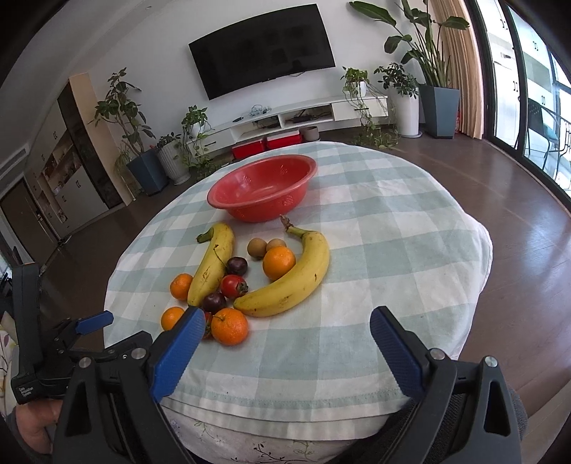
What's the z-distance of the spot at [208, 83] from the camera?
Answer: About 171.0 cm.
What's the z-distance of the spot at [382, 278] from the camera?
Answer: About 22.2 cm.
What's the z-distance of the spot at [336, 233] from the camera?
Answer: About 29.0 cm.
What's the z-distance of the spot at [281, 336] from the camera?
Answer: About 20.5 cm.
